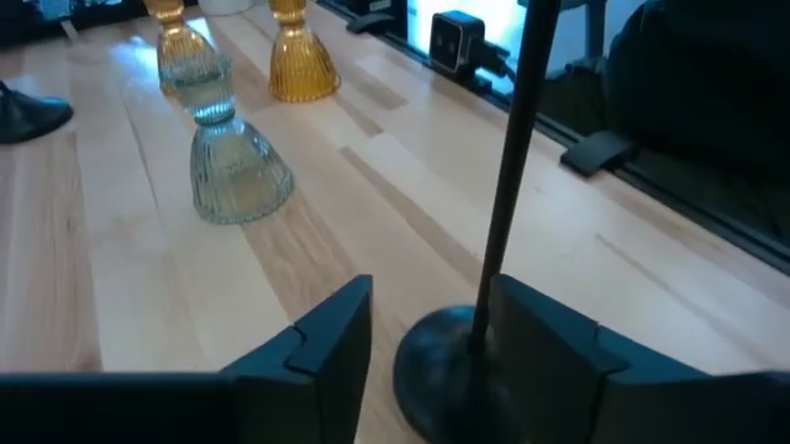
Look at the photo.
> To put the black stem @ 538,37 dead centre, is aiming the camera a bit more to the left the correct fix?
No.
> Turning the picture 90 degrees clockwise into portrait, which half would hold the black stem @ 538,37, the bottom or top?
Bottom.
